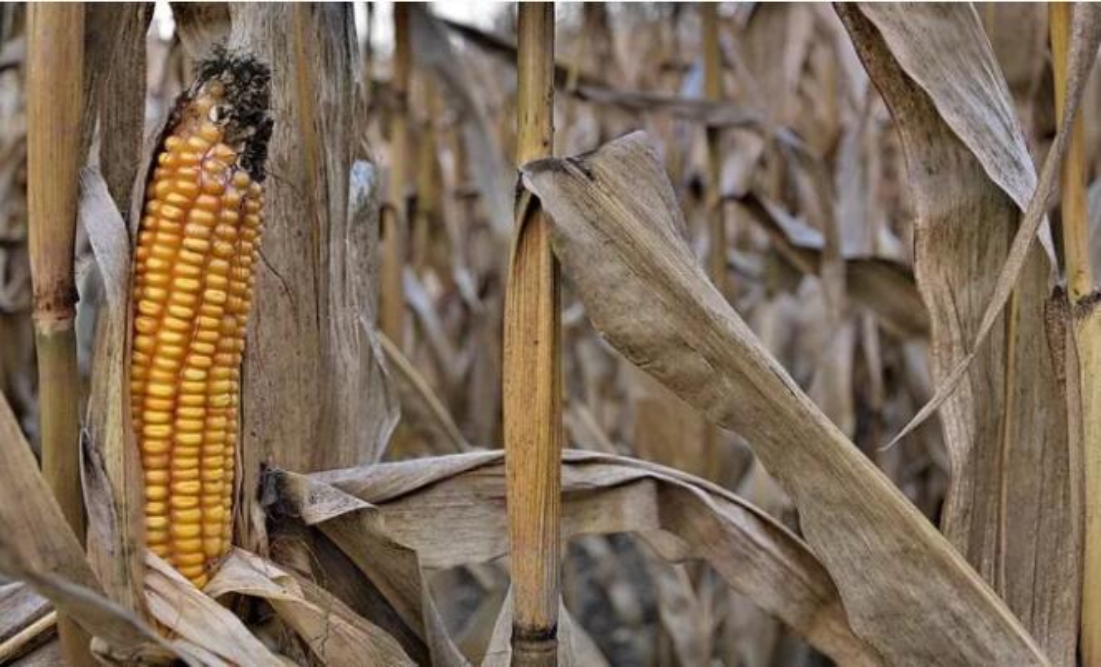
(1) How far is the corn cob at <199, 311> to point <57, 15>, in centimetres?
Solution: 11.6 centimetres
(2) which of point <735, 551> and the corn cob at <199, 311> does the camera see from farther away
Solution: Point <735, 551>
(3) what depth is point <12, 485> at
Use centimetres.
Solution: 61.6 centimetres
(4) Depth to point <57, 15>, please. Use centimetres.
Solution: 62.7 centimetres
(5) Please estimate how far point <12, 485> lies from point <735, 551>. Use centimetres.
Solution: 30.3 centimetres
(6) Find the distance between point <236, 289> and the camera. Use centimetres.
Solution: 64.7 centimetres
